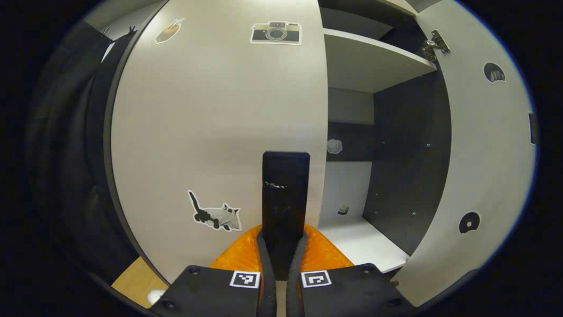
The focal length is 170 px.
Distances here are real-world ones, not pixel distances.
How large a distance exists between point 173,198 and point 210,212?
4.5 centimetres

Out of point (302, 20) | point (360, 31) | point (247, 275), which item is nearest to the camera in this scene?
point (247, 275)

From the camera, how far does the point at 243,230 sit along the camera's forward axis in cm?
16.0

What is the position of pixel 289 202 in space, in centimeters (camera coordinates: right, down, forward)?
(0.6, 3.7, 12.1)

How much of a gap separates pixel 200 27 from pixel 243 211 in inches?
9.50

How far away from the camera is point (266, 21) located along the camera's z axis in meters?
0.13

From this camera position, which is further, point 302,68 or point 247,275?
point 302,68

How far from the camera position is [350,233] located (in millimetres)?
406

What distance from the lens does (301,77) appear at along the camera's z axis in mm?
139

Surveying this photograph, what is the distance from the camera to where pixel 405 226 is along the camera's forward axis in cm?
28.1

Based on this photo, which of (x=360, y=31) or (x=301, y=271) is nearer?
(x=301, y=271)

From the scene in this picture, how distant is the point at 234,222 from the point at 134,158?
14.3 centimetres

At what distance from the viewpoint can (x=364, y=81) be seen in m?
0.34

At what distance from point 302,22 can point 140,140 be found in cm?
23.6

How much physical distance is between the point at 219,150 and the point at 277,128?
57mm

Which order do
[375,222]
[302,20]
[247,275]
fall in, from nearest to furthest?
1. [247,275]
2. [302,20]
3. [375,222]

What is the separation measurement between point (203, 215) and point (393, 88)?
483 millimetres

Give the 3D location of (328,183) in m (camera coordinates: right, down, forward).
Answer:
(0.140, 0.086, 0.488)

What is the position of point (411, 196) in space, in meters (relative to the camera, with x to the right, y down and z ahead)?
(0.281, 0.100, 0.282)

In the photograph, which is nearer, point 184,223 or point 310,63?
point 310,63

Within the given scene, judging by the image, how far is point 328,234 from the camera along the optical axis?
1.357ft

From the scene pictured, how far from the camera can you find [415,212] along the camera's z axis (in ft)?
0.84

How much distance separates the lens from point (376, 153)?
44.2cm
